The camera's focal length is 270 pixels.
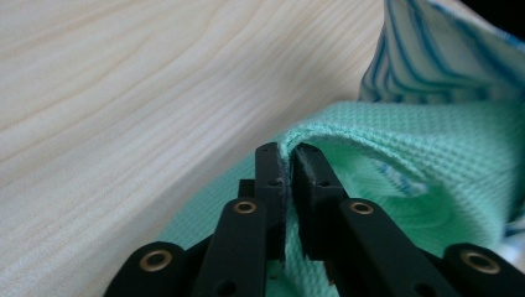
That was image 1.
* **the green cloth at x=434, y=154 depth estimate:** 9.7 cm
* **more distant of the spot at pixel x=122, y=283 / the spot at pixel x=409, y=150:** the spot at pixel x=409, y=150
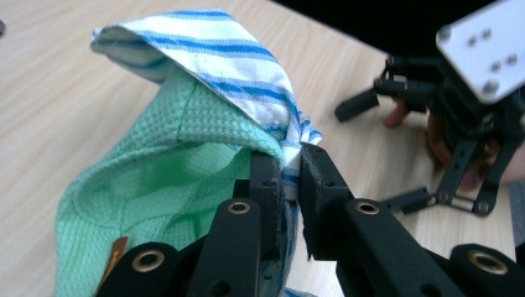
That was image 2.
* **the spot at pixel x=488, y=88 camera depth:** 14.9 cm
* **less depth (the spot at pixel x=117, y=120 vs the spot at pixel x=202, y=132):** the spot at pixel x=202, y=132
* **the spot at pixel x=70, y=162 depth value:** 19.6 cm
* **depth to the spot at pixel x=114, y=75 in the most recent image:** 24.7 cm
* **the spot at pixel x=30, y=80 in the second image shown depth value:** 22.7 cm
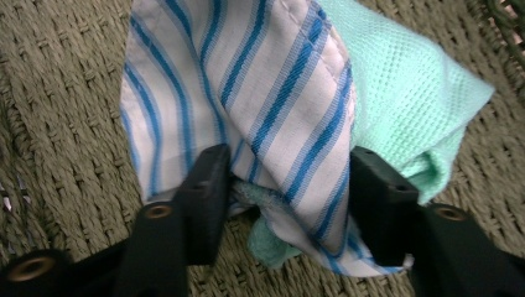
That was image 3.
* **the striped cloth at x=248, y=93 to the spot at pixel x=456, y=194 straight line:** 12.4 cm
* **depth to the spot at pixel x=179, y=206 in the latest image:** 7.0 cm
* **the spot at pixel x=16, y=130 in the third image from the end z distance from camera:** 12.2 cm
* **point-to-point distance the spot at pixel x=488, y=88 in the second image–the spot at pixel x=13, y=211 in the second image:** 29.8 cm
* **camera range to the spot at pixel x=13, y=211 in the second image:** 17.2 cm
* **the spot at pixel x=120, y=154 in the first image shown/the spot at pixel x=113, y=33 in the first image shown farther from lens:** the spot at pixel x=113, y=33 in the first image shown
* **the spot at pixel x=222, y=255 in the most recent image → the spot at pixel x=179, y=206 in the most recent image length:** 7.4 cm
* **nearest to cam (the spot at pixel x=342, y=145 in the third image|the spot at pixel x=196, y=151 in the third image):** the spot at pixel x=342, y=145 in the third image
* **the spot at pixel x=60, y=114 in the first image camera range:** 13.0 cm
